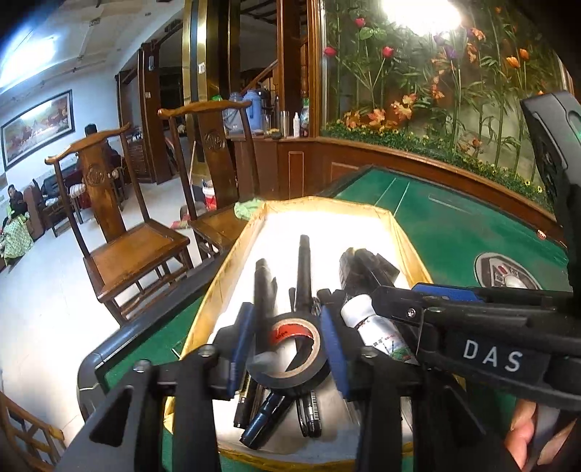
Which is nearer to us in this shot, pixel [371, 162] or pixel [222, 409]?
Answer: Pixel [222, 409]
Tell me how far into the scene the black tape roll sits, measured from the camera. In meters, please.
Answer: Roughly 0.157m
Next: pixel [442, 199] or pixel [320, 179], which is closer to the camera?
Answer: Pixel [442, 199]
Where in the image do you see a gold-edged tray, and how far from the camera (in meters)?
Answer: [228, 263], 0.204m
